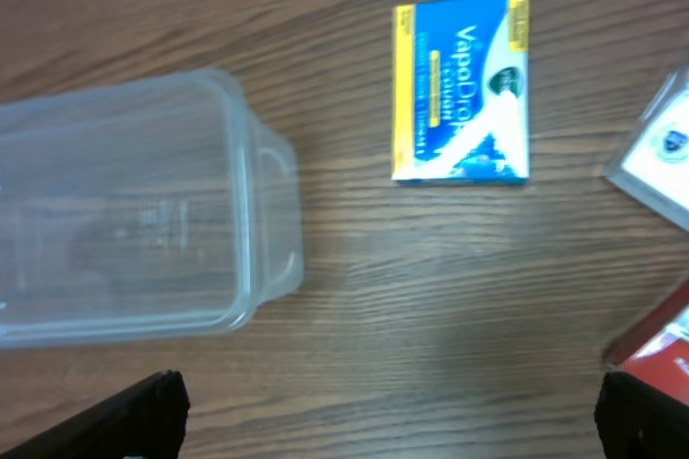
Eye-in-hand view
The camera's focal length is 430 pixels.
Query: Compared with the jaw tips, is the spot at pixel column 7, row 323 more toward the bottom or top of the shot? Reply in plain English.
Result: The spot at pixel column 7, row 323 is nearer the top of the shot than the jaw tips.
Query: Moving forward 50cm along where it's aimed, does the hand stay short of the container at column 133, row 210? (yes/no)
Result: No.
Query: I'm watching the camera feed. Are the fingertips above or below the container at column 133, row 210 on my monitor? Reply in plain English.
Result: In the photo, the fingertips are below the container at column 133, row 210.
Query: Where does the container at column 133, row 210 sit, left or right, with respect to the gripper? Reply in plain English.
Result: Aligning the TCP with the container at column 133, row 210 requires a shift to the left.
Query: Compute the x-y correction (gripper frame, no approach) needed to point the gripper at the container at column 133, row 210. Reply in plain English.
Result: Aligning the claw with the container at column 133, row 210 in the tool frame takes 19.7cm left and 4.8cm down.
